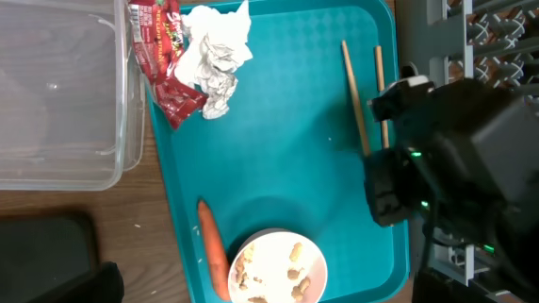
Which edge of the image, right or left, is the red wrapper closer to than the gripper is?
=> Left.
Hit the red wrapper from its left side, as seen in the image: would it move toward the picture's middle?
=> Yes.
